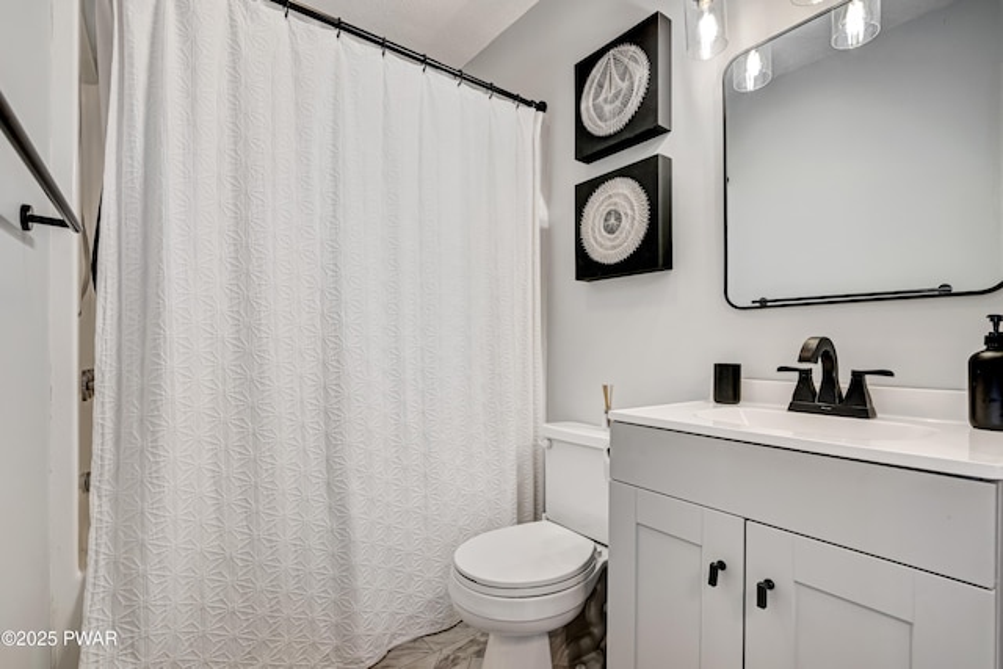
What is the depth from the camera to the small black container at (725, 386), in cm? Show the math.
Edges: (727, 362), (727, 404)
Real size across the line of sight ~ 12.2 cm
Apparent size = 404 - 362 = 42 px
Focal length ~ 480 px
Distance from the camera = focal length * real size / apparent size = 480 * 12.2 / 42 = 139.4 cm
